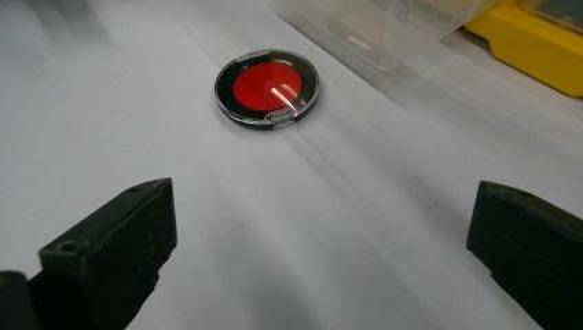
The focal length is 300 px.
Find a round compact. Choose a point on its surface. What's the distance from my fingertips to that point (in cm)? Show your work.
Where the fingertips would meet: pixel (314, 182), depth: about 11.2 cm
Round compact: pixel (266, 85), depth: about 17.8 cm
Forward = object depth - fingertip depth = 17.8 - 11.2 = 6.6 cm
Right of the fingertips: about -2.4 cm
Down from the fingertips: about -5.3 cm
Straight-line distance = sqrt(forward^2 + right^2 + down^2) = sqrt(6.6^2 + (-2.4)^2 + (-5.3)^2) = 8.8 cm
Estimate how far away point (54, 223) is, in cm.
14.5
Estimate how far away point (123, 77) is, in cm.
20.0
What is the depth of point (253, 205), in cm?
14.5
